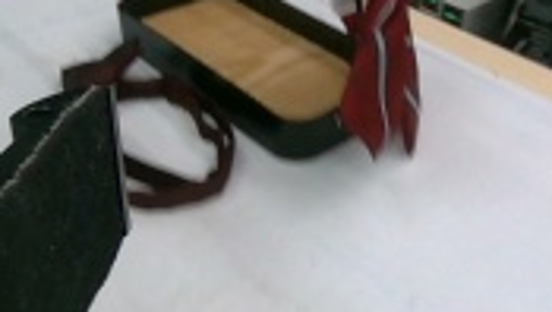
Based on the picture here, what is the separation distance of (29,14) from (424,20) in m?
0.316

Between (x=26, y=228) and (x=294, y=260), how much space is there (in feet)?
0.837

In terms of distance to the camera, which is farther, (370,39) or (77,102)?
(370,39)

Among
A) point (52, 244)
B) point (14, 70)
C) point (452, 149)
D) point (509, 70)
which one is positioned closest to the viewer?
point (52, 244)

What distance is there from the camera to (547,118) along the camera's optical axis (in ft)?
1.378

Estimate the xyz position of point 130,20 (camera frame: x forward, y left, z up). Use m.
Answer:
(0.462, 0.096, 0.091)

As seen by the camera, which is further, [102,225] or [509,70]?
[509,70]

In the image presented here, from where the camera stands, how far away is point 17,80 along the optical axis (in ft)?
1.484

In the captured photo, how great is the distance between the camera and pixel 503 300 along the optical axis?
30.4 centimetres

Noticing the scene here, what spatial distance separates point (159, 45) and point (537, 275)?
0.876 ft

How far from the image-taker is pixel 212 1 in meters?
0.527

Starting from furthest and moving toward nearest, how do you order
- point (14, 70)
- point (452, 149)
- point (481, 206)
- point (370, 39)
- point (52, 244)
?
point (14, 70), point (452, 149), point (481, 206), point (370, 39), point (52, 244)

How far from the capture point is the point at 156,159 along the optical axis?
1.272 ft

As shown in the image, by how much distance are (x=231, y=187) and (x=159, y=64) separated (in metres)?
0.128

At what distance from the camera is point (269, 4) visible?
0.499 meters

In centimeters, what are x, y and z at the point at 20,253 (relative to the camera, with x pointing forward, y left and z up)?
(7.4, 2.6, -1.0)

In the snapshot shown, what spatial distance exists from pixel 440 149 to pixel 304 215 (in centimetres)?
9.8

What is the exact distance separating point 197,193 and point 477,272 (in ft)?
0.467

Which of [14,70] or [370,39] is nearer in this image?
[370,39]

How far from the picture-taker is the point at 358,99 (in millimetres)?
324

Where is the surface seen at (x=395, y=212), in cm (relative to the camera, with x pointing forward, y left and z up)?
(35.1, -6.2, -2.8)

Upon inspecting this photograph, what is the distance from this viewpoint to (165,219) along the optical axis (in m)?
0.349

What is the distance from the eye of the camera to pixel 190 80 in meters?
0.427
